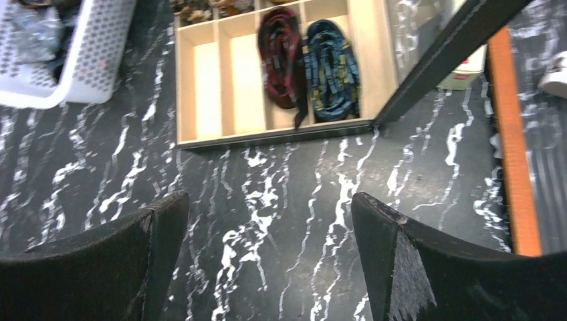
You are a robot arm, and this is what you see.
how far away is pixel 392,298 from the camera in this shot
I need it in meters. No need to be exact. Maybe 0.10 meters.
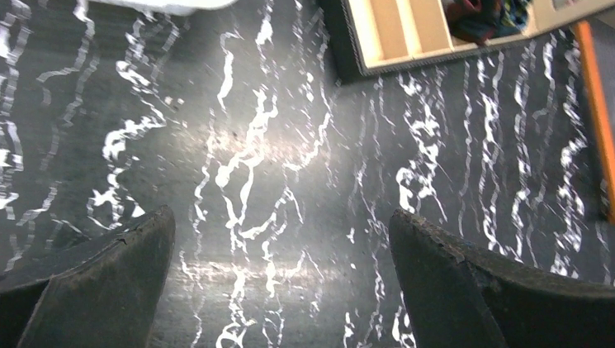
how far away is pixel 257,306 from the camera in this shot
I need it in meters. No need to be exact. Maybe 0.37 meters.
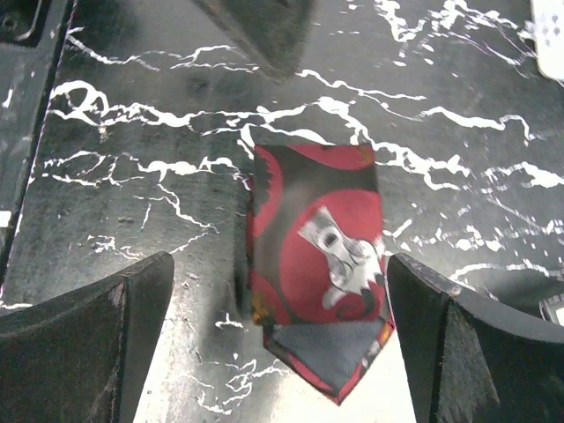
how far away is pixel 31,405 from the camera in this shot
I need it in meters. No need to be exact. Maybe 0.07 meters.
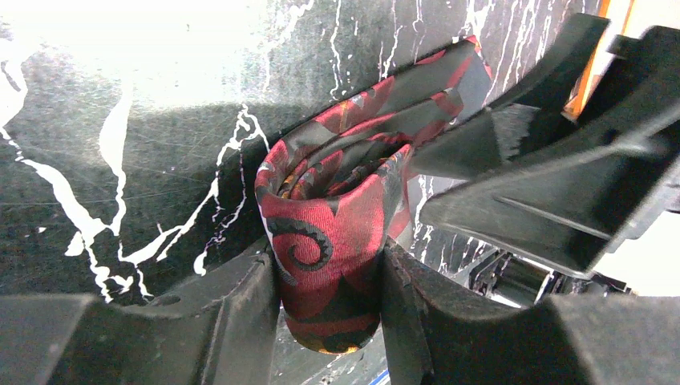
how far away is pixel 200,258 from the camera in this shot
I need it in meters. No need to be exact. Maybe 0.14 meters.
